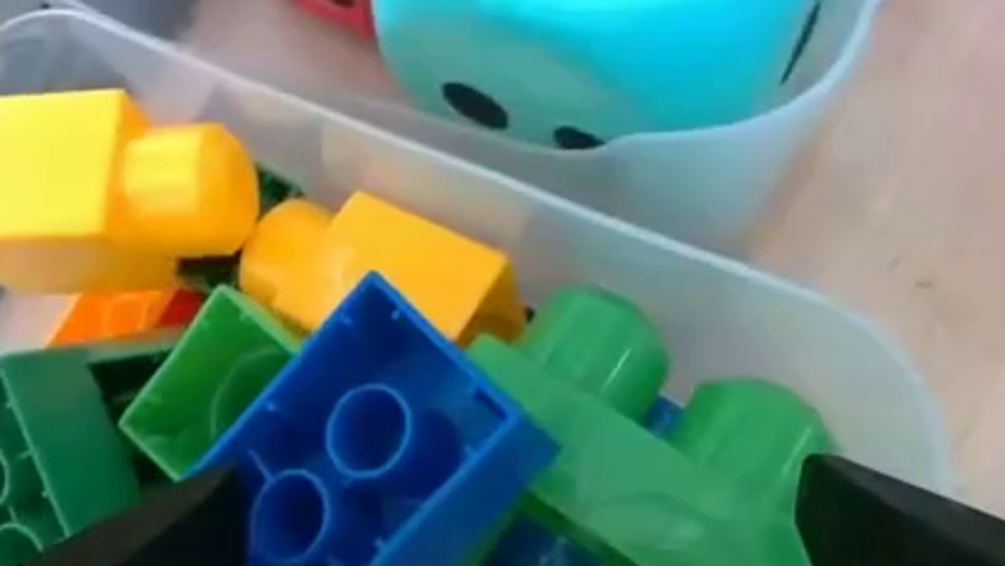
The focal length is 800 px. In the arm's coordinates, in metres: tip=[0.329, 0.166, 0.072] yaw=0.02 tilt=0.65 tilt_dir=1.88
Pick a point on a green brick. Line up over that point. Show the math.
Green brick: at (234, 349)
Spot straight below the gripper: (518, 484)
Error right in the image ≈ -0.049 m
Error up in the image ≈ 0.024 m
Image right, in the arm's axes = (cos(yaw), sin(yaw)) = (cos(0.02), sin(0.02)) = (1.000, 0.020)
Image up, in the arm's axes = (-sin(yaw), cos(yaw)) = (-0.020, 1.000)
Move = error right * image right + error up * image up = -0.049 * (1.000, 0.020) + 0.024 * (-0.020, 1.000) = (-0.049, 0.023) m
New position = tip + move = (0.329, 0.166) + (-0.049, 0.023) = (0.280, 0.189) m
Distance to move = sqrt((-0.049)^2 + 0.023^2) = 0.054 m
Lined up before moving (within 0.02 m)? 0.054 >= 0.02, so no
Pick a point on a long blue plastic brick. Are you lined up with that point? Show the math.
Long blue plastic brick: at (386, 452)
Spot straight below the gripper: (518, 484)
Error right in the image ≈ -0.016 m
Error up in the image ≈ 0.003 m
Image right, in the arm's axes = (cos(yaw), sin(yaw)) = (cos(0.02), sin(0.02)) = (1.000, 0.020)
Image up, in the arm's axes = (-sin(yaw), cos(yaw)) = (-0.020, 1.000)
Move = error right * image right + error up * image up = -0.016 * (1.000, 0.020) + 0.003 * (-0.020, 1.000) = (-0.016, 0.003) m
New position = tip + move = (0.329, 0.166) + (-0.016, 0.003) = (0.313, 0.169) m
Distance to move = sqrt((-0.016)^2 + 0.003^2) = 0.016 m
Lined up (within 0.02 m)? 0.016 < 0.02, so yes
